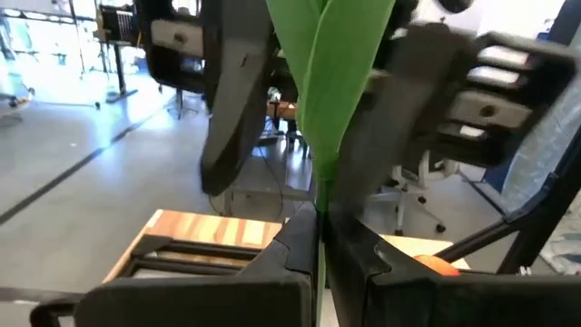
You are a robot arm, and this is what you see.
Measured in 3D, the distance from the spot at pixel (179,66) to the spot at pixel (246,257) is 52 cm.
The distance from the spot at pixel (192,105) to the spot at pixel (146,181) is 206 cm.
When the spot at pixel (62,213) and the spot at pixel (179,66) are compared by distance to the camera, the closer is the spot at pixel (179,66).
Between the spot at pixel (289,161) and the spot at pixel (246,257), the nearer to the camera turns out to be the spot at pixel (246,257).
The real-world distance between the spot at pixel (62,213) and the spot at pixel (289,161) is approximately 172 cm.
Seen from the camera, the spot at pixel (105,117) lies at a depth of 343 cm.
